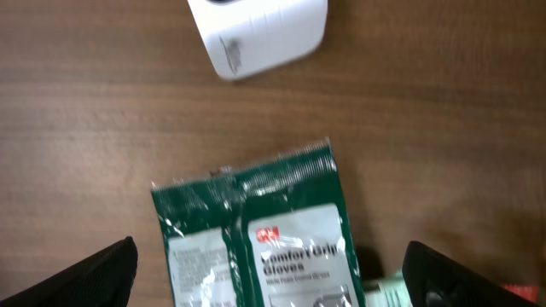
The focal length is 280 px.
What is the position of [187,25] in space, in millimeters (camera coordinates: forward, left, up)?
(242, 73, 112)

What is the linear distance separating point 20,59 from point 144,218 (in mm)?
179

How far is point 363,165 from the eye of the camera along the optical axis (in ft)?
0.728

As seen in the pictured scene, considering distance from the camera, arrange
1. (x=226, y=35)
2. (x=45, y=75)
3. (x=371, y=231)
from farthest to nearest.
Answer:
(x=45, y=75) > (x=371, y=231) > (x=226, y=35)

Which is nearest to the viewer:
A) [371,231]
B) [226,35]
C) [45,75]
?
[226,35]

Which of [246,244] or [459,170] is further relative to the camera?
[459,170]

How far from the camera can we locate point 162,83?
23.4 cm

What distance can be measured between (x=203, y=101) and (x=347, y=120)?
121mm

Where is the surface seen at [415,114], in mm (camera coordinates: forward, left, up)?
(228, -120, 32)

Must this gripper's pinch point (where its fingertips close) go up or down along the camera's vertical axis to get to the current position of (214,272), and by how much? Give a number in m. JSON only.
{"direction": "down", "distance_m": 0.047}

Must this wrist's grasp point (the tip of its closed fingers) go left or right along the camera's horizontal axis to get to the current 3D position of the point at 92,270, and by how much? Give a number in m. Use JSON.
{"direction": "left", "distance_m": 0.047}

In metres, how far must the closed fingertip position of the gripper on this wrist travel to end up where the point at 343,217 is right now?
0.093

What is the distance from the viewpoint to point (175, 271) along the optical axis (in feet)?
0.653

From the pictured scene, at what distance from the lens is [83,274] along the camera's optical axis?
6.9cm

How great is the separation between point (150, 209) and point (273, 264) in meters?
0.108

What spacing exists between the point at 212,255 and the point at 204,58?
160mm

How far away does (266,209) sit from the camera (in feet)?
0.606

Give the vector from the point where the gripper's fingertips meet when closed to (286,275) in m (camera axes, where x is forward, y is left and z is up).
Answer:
(0.077, -0.010, -0.042)

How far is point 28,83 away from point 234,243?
22.4cm

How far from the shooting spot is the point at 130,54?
0.781 feet

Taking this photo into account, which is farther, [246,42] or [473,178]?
[473,178]

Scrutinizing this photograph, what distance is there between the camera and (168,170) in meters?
0.222

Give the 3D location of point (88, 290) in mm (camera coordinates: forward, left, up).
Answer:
(71, 47, -36)

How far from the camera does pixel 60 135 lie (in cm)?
22.7

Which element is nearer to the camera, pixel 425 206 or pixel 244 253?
pixel 244 253

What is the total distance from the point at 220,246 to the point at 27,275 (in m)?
0.156

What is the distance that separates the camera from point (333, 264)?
16.7 cm
